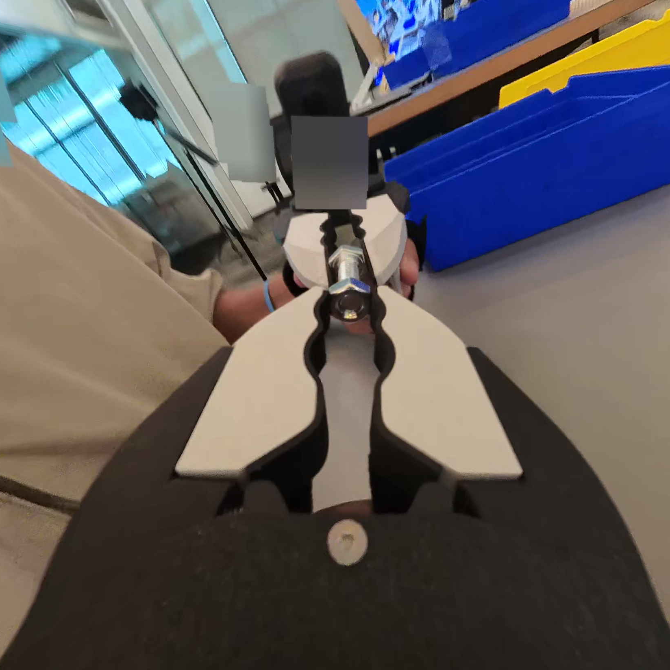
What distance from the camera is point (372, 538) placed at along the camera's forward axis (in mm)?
52

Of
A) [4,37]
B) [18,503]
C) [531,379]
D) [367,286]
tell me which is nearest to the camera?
[367,286]

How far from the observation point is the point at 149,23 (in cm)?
356.9

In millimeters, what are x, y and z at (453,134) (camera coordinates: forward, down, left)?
(454, -296, -175)

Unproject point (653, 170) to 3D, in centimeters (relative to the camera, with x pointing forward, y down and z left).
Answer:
(30.3, -16.7, -32.3)

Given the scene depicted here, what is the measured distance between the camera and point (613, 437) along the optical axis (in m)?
0.178

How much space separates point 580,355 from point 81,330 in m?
0.361

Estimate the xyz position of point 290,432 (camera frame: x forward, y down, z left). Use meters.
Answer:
(0.072, 0.020, 0.009)

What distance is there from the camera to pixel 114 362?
0.262 m

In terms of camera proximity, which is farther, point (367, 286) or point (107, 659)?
point (367, 286)

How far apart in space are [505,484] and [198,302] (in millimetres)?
423

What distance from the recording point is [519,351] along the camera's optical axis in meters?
0.247

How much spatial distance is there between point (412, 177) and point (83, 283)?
440 millimetres

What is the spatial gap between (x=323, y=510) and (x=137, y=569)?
0.191 metres

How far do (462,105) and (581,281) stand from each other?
59.5cm

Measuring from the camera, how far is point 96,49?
3.552 m

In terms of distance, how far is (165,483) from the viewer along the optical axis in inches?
2.53

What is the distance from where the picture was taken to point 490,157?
46.3 cm

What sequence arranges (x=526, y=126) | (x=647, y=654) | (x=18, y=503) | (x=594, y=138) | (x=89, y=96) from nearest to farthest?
(x=647, y=654)
(x=18, y=503)
(x=594, y=138)
(x=526, y=126)
(x=89, y=96)

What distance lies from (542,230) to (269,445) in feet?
1.296

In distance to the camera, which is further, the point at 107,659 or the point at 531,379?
the point at 531,379

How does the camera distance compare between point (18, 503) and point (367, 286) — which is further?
point (18, 503)

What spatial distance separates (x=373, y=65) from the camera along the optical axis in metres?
1.068
